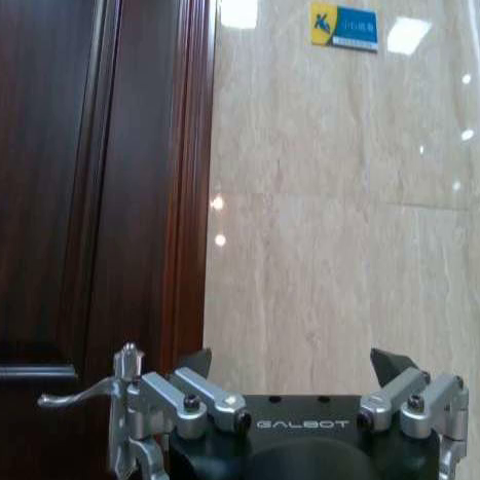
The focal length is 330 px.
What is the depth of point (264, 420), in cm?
13.4
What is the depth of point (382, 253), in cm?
58.7
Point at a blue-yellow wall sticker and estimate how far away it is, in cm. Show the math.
Location: (336, 26)
Edge pixels: (311, 22), (376, 29)
Size in pixels = sqrt((376 - 311)^2 + (29 - 22)^2) = 65 px
Physical size ≈ 13.4 cm
Distance = focal length * physical size / size in pixels = 330 * 13.4 / 65 = 68.0 cm
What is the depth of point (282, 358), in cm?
53.3
